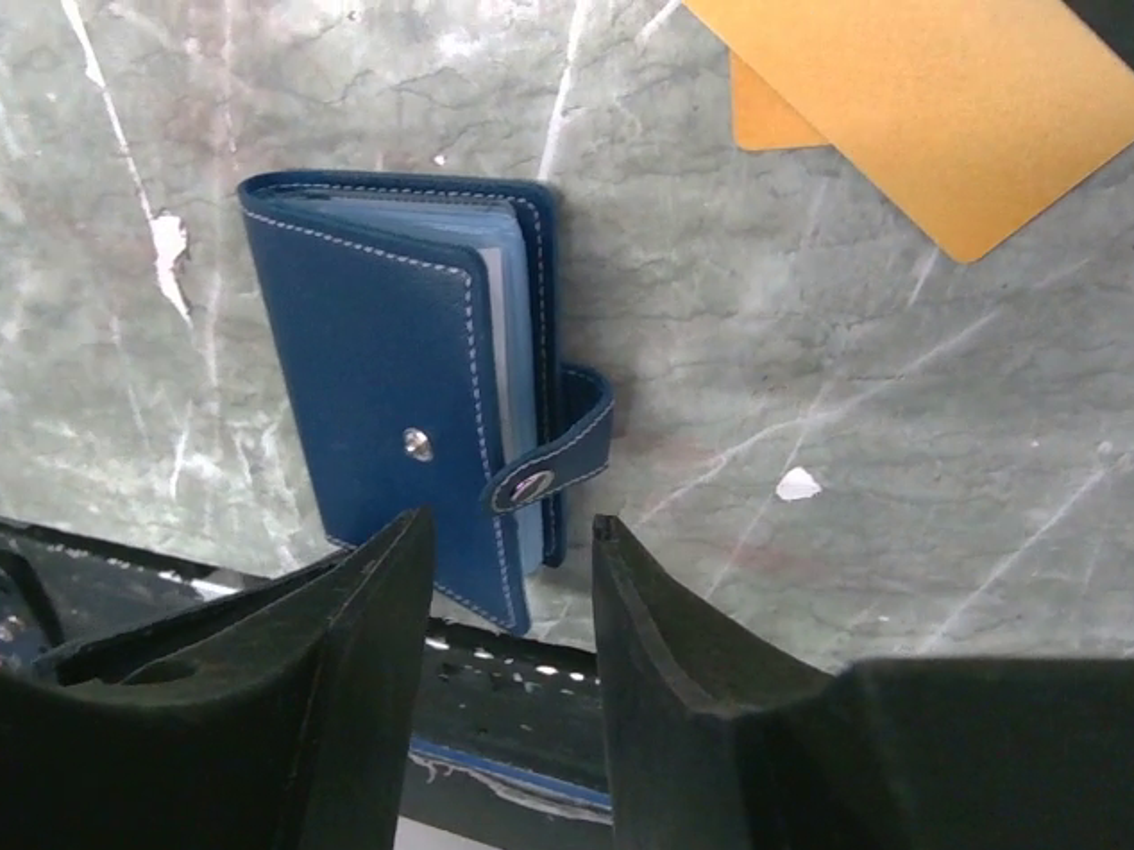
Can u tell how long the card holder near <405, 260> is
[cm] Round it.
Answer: 11 cm
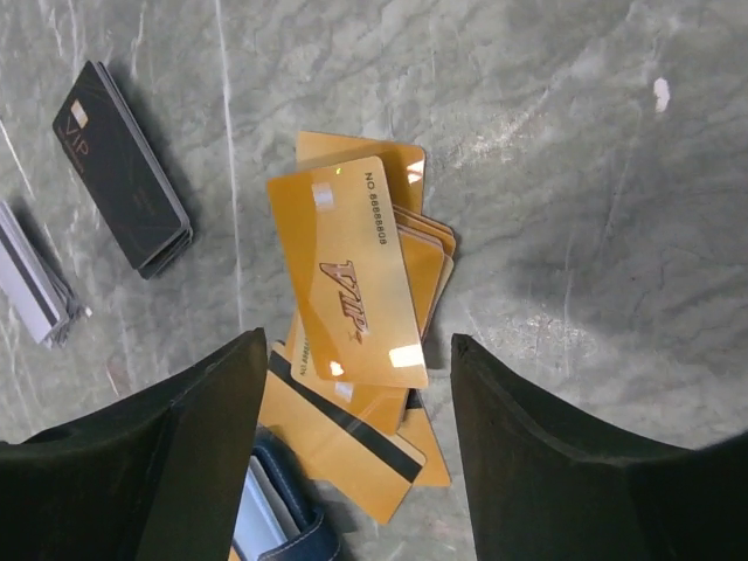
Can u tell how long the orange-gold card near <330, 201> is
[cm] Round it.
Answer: 8 cm
